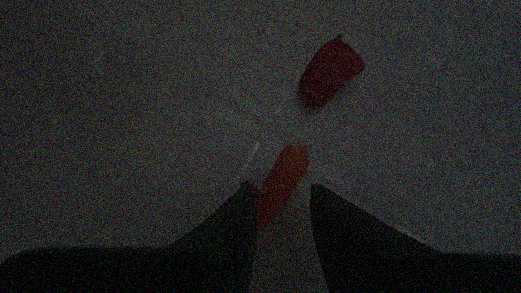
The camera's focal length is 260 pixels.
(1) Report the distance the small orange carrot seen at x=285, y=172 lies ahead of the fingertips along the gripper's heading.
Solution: 0.7 inches
